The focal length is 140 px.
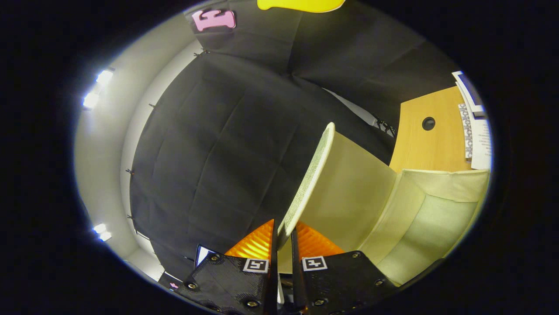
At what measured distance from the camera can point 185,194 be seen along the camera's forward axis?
76.3 cm

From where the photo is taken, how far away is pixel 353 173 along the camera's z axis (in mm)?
162

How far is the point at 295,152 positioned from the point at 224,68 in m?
0.850

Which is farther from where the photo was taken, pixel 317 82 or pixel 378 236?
pixel 317 82

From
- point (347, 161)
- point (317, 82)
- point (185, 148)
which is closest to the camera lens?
point (347, 161)

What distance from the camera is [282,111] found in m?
0.755

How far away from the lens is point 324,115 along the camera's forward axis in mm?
731

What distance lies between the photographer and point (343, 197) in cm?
15.9

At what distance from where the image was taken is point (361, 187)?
16.6 centimetres

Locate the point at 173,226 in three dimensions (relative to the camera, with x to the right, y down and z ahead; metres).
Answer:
(-0.866, 0.569, 0.757)

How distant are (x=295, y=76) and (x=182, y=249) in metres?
1.718

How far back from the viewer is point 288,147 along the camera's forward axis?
780mm

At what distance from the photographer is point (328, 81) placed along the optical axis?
62.3 centimetres

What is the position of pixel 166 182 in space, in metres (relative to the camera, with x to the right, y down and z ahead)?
(-0.835, 0.157, 0.749)

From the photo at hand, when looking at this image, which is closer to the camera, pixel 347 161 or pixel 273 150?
pixel 347 161

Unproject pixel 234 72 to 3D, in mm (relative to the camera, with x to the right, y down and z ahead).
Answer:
(-336, -696, 733)

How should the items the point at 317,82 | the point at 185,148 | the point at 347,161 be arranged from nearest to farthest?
the point at 347,161, the point at 317,82, the point at 185,148

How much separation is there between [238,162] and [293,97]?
0.524 metres

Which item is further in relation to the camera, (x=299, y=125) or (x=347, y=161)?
(x=299, y=125)

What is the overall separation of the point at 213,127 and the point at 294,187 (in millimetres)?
639

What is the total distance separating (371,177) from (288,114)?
680 mm

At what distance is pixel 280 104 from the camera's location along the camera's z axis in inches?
29.49

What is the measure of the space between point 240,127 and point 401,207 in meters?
0.833
